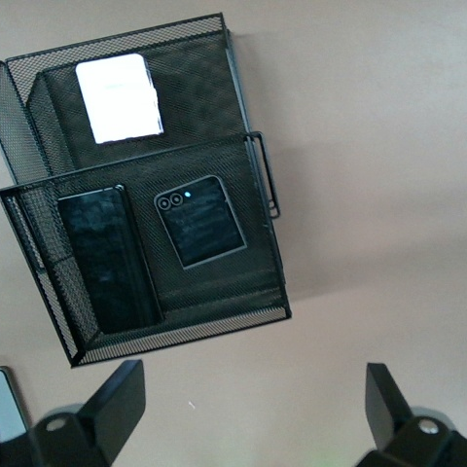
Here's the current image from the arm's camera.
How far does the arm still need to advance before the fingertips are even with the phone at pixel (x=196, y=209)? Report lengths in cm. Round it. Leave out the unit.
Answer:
33
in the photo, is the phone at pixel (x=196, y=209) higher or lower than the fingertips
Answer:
Higher.
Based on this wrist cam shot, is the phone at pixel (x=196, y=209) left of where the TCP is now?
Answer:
Yep.
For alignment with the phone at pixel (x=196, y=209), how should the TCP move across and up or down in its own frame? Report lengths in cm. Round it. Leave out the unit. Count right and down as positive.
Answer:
(-10, -5)
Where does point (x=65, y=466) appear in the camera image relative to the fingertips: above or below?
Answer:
Below.
